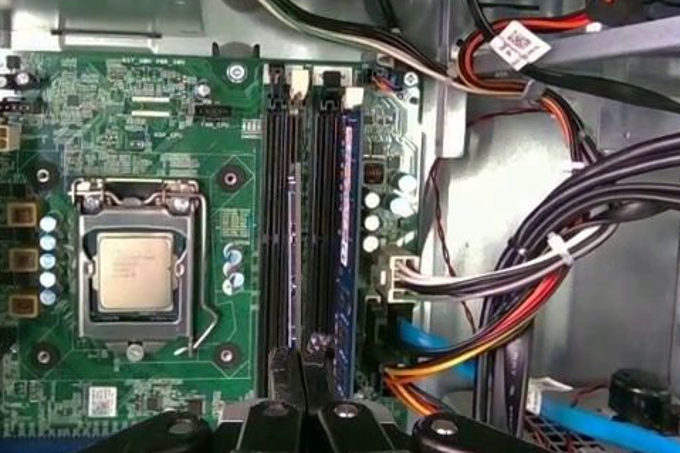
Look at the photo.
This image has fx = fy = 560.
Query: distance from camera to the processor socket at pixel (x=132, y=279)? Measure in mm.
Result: 225 mm
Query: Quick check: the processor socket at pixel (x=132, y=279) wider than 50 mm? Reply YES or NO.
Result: NO
